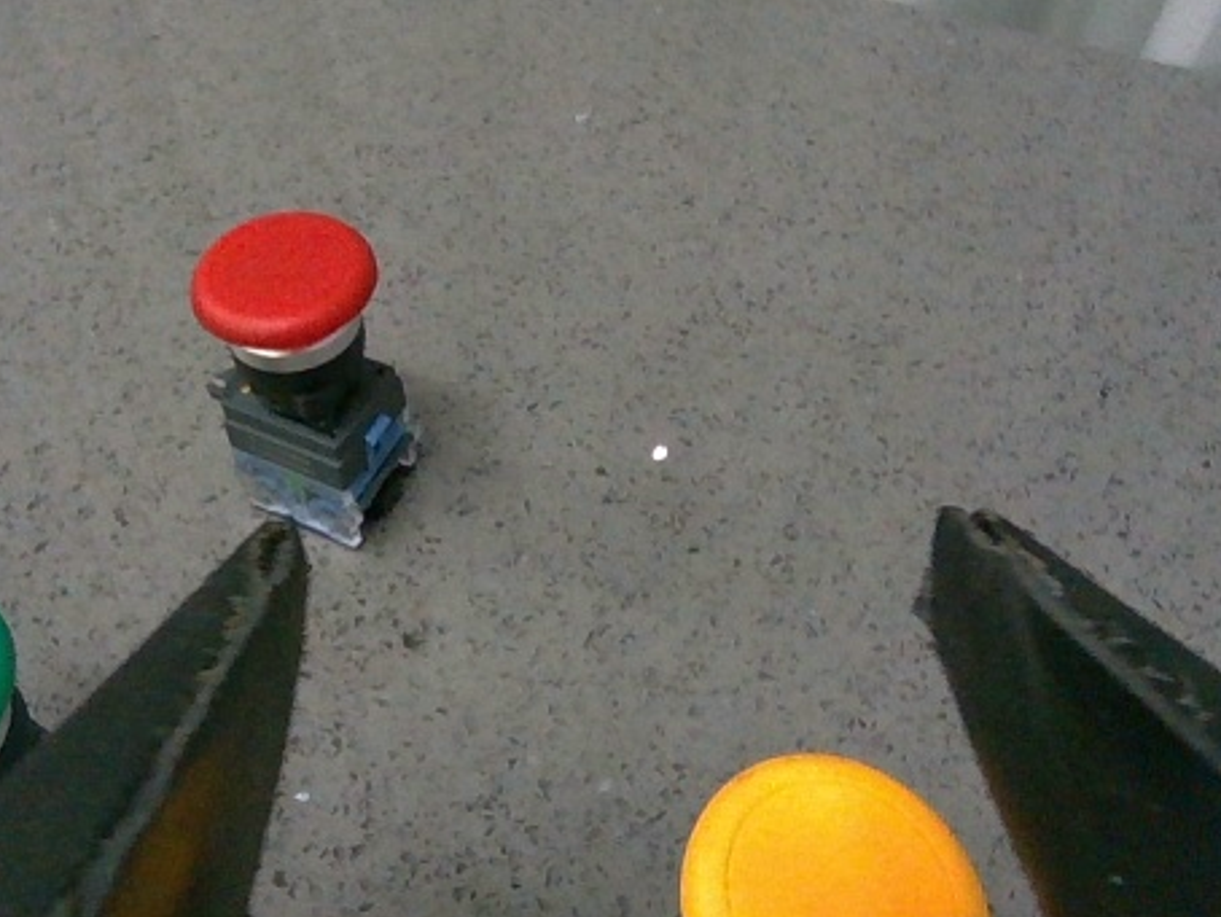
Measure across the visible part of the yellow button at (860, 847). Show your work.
Actual span ≈ 3.6 cm
Endpoints: (687, 847), (961, 847)
Apparent span = 961 - 687 = 274 px
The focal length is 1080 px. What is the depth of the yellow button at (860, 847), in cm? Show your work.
Depth = focal length * actual span / apparent span = 1080 * 3.6 / 274 = 14.2 cm
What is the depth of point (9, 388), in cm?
30.5
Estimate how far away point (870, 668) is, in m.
0.240
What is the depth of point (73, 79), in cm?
42.0
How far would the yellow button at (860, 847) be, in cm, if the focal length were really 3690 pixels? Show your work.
Depth = focal length * actual span / apparent span = 3690 * 3.6 / 274 = 48.5 cm
